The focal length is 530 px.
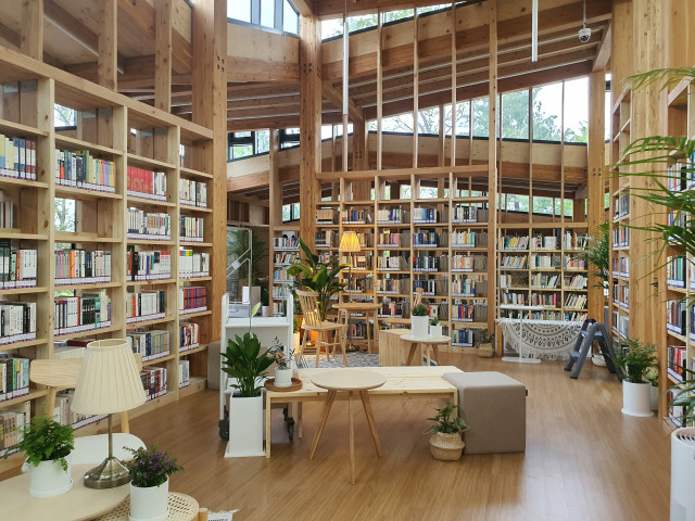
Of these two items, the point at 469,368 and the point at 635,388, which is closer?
the point at 635,388

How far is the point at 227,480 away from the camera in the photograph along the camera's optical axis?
329 cm

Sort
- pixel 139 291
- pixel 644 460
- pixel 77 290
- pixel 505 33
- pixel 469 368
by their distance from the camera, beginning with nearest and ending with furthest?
pixel 644 460 → pixel 77 290 → pixel 139 291 → pixel 469 368 → pixel 505 33

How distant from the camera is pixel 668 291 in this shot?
4414 mm

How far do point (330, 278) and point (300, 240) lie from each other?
0.86m

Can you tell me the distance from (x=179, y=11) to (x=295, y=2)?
2.79 m

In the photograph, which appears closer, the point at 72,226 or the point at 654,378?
the point at 654,378

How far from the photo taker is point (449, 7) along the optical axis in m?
8.32

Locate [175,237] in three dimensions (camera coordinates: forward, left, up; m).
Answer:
(5.27, 1.71, 0.23)

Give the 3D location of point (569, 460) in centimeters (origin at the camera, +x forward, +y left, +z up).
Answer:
(365, -153, -138)

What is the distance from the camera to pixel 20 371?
11.7ft

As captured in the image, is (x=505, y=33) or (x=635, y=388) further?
(x=505, y=33)

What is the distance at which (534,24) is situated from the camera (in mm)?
5270

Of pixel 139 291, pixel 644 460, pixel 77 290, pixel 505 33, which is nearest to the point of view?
pixel 644 460

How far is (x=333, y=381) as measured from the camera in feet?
11.9

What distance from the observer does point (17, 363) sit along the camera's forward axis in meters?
3.56

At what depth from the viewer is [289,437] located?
13.3 ft

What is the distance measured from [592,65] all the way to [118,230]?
9.08 metres

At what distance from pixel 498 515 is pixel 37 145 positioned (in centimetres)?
386

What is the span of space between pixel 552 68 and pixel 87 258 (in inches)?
369

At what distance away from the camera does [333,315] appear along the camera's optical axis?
8.70m

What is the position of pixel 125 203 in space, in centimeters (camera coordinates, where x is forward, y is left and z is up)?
(455, 191, 49)

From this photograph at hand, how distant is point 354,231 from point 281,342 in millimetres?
4161
